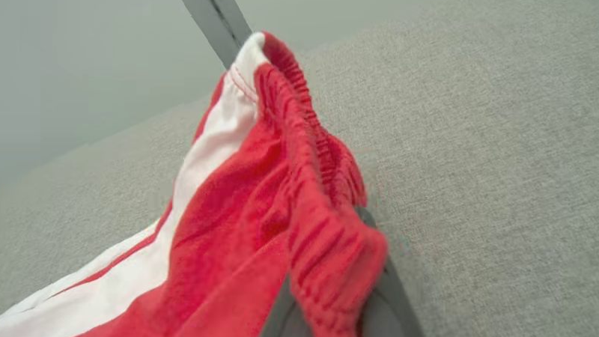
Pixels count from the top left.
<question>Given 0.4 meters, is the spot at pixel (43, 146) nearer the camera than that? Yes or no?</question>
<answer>no</answer>
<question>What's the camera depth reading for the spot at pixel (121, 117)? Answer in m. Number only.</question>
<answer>0.719</answer>
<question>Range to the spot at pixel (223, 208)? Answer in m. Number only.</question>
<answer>0.139</answer>
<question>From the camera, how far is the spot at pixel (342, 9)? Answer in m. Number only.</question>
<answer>0.615</answer>
